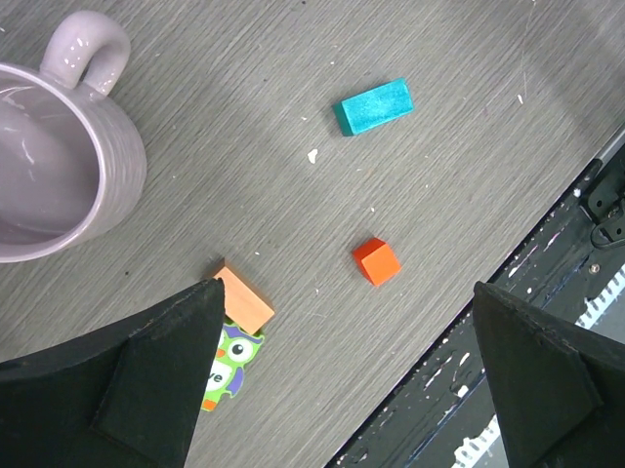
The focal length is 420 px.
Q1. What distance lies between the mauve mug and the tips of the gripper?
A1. The fingertips are 23.1 cm from the mauve mug.

